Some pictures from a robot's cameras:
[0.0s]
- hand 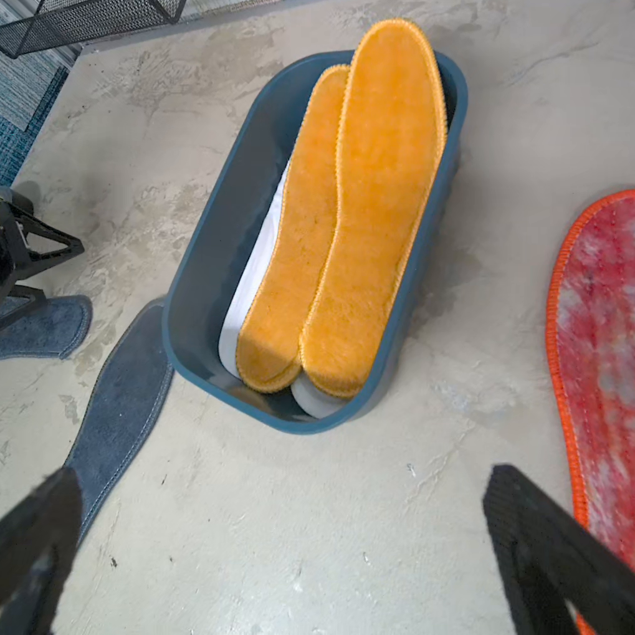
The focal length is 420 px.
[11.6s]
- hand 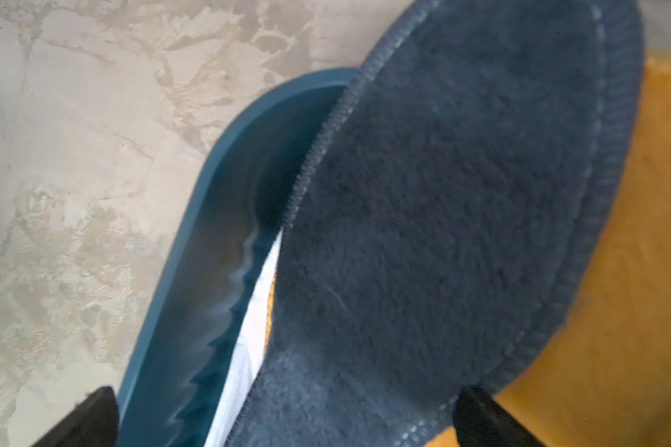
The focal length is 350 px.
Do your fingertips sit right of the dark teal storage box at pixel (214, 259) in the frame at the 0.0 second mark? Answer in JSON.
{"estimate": true}
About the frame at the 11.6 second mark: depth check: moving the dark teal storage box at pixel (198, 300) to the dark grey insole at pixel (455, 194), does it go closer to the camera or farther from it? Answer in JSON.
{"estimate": "closer"}
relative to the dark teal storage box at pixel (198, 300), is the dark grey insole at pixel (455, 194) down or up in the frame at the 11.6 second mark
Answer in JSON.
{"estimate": "up"}
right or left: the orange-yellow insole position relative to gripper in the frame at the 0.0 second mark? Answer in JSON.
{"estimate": "left"}
